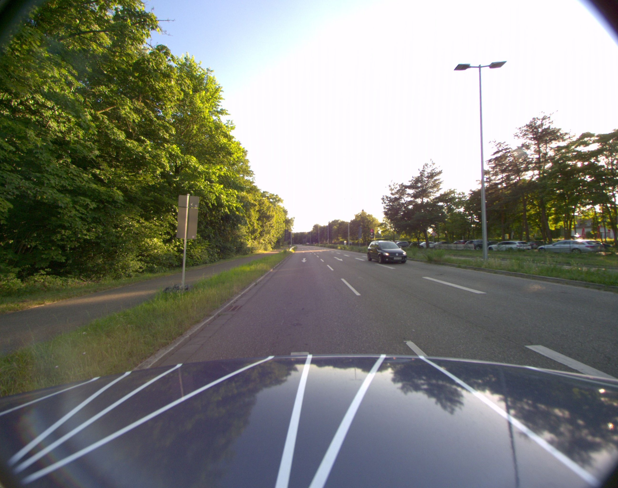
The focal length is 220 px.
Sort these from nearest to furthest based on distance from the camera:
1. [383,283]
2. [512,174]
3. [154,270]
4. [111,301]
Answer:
[111,301] → [383,283] → [154,270] → [512,174]

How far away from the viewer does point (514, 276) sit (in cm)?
838

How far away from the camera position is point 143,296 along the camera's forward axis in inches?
268

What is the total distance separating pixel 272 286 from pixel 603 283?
1030cm

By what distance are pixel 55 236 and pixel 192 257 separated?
23.6 ft

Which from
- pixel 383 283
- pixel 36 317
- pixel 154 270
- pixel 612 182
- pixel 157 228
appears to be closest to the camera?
pixel 36 317

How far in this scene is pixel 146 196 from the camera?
35.4 ft

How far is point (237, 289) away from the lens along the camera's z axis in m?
7.36

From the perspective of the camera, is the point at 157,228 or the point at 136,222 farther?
the point at 157,228

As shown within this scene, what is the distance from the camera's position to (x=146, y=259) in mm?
12075

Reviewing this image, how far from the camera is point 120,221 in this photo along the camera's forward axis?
8.79m

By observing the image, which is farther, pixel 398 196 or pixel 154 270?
pixel 398 196

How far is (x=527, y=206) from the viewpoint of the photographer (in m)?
41.3

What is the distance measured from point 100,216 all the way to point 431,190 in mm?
41329

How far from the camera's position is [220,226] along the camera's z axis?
68.3 ft

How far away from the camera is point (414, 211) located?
1690 inches

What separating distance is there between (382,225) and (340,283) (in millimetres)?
48464

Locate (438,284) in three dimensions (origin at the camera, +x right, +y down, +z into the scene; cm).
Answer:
(467, 139, 792)

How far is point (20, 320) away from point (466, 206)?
6072 cm

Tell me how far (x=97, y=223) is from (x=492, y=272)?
1604 cm

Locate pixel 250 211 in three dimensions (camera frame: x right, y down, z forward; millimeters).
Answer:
(-7757, -4531, 28331)

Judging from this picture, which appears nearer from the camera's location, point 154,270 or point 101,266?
point 101,266

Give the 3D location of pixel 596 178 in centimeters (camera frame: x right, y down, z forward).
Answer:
(3490, -822, 2642)
